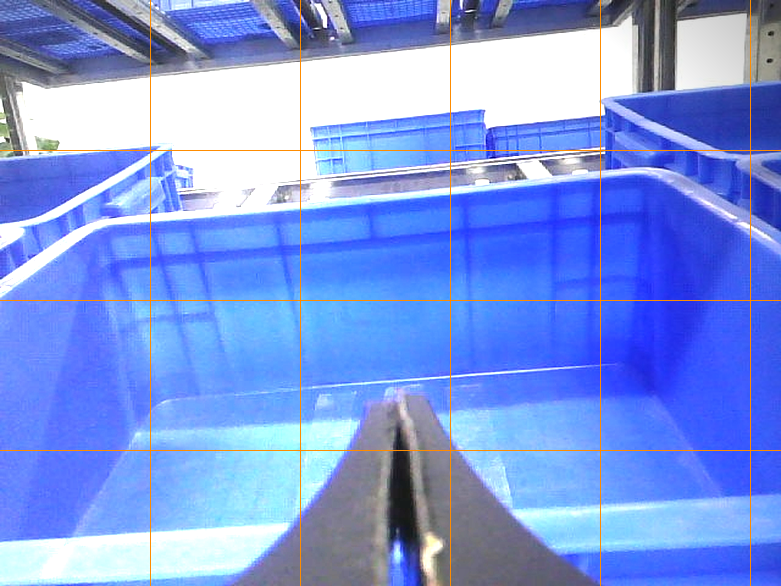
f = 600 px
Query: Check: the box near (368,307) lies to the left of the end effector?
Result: yes
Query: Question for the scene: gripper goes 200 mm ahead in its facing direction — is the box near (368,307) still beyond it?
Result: yes
